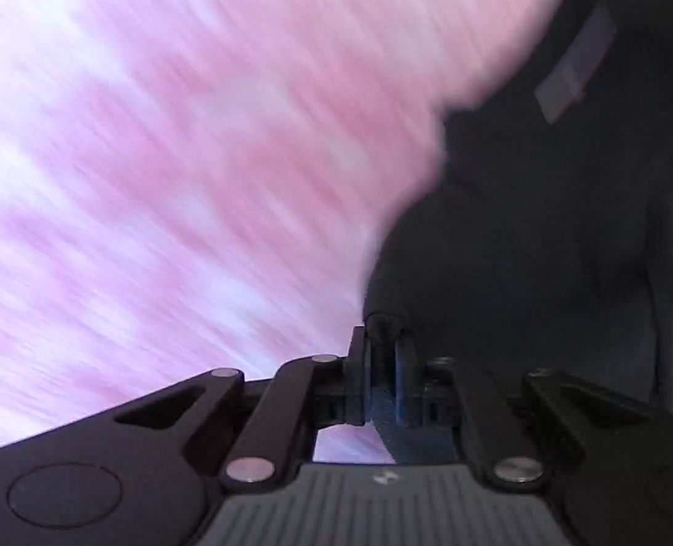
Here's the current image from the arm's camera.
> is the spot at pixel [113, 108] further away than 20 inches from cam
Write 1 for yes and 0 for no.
0
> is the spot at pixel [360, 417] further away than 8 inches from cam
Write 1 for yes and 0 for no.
0
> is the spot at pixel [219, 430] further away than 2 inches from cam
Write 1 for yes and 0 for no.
1
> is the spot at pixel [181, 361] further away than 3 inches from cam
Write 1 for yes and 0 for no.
1
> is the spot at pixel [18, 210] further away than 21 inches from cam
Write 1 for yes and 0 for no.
0
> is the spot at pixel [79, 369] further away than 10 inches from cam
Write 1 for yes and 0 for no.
0
